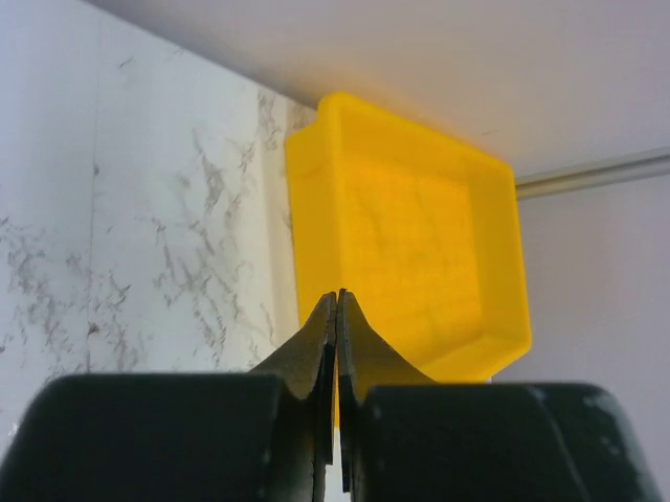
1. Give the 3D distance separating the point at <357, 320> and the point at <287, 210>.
8 inches
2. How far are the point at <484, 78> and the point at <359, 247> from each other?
7 inches
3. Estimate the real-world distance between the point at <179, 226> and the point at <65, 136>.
3 inches
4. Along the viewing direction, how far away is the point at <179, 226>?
10 inches
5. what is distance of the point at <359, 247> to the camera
15 inches
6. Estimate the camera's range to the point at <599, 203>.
22 inches
